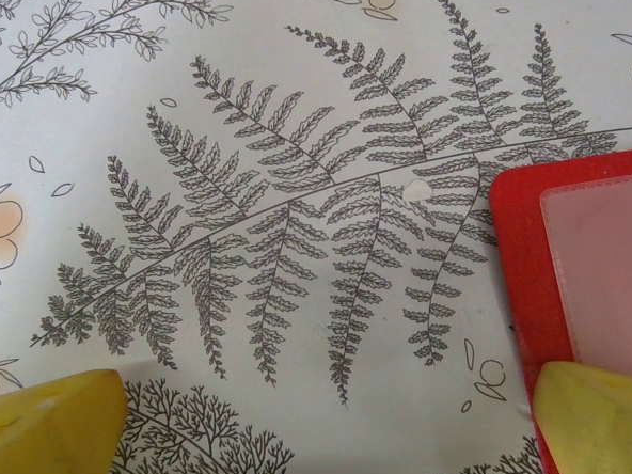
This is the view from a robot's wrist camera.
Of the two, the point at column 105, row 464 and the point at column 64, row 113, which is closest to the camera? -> the point at column 105, row 464
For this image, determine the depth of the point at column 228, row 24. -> 12.3 cm
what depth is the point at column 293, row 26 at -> 12.0 cm
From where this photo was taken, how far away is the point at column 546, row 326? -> 9.3 cm
